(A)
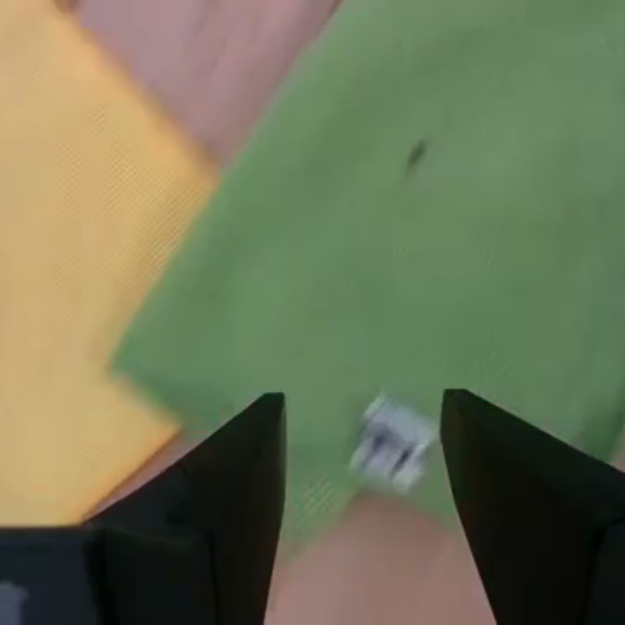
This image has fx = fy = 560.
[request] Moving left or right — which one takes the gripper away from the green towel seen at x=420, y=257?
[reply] left
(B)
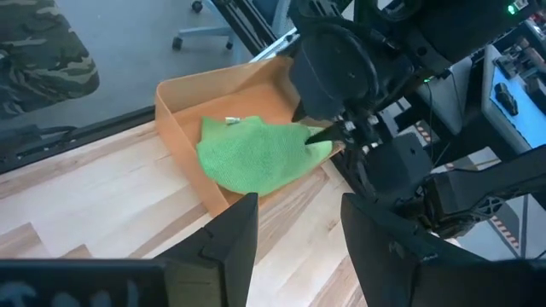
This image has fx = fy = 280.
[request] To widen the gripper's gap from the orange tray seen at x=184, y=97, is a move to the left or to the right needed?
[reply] right
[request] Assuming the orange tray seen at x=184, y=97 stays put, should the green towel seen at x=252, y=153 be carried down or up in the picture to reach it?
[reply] up
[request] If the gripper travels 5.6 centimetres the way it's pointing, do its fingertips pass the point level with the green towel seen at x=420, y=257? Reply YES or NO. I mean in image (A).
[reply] NO
